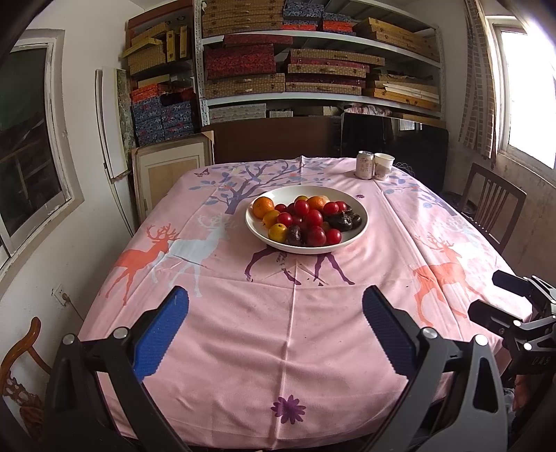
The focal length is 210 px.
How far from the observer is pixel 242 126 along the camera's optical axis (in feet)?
4.34

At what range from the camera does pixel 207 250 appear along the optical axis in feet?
1.31

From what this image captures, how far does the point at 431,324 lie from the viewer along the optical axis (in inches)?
8.57

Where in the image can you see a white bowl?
(358, 227)

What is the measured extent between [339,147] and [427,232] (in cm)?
113.6

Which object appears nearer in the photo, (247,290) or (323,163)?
(247,290)

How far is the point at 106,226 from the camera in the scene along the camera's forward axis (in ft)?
3.66

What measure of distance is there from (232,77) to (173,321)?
1474mm

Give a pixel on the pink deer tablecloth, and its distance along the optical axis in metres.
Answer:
(278, 312), 0.280 metres

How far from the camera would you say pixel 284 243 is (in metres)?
0.39

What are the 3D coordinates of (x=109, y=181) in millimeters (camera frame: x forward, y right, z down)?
(1133, -1150, -329)

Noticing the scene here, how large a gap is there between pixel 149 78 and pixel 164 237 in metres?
1.56

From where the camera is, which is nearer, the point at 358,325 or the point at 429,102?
the point at 358,325

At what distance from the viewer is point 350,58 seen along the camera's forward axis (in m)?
1.11

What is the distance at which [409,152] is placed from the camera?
1.29 meters

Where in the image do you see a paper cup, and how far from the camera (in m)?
[383,166], 0.643 m

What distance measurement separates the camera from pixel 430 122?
1218 mm

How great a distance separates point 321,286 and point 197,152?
1.31 m

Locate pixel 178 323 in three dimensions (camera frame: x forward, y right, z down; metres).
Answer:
(0.096, -0.051, 0.049)

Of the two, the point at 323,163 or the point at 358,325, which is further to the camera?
the point at 323,163
